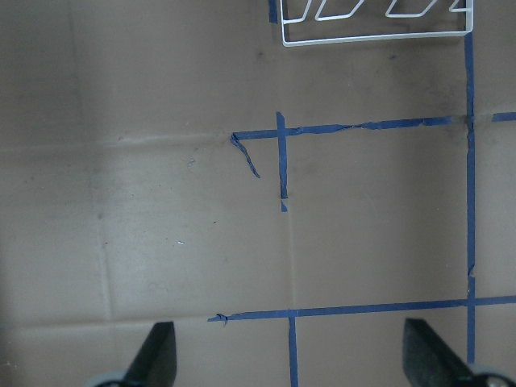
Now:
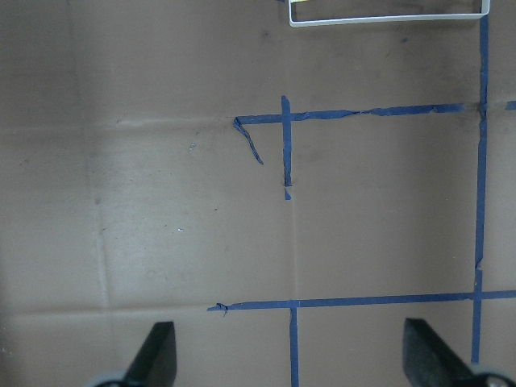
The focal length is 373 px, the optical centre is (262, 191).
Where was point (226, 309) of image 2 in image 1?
[226, 319]
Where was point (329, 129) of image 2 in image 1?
[323, 143]
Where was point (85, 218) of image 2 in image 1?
[88, 233]
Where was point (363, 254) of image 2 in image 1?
[358, 263]
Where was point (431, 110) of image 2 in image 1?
[420, 123]
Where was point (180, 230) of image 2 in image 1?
[180, 243]
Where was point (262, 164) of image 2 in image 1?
[259, 177]
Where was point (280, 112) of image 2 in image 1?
[275, 127]
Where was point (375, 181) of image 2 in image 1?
[368, 192]
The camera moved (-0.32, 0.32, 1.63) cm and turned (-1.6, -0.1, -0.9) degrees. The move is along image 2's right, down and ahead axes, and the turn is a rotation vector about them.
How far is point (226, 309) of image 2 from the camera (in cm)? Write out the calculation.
Same point in image 1: (226, 319)
Lens distortion: small
Without the rotation = (226, 319) rotated by (1.6, 0.1, 0.9) degrees = (225, 307)
Shift in y = 307 − 309 = -2 px, too small to triangulate
Estimated depth ≈ 49.6 cm
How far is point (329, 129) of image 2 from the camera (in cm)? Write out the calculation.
Same point in image 1: (323, 143)
Lens distortion: small
Without the rotation = (323, 143) rotated by (1.6, 0.1, 0.9) degrees = (325, 133)
Shift in x = 325 − 329 = -4 px, too small to triangulate
Estimated depth ≈ 46.0 cm
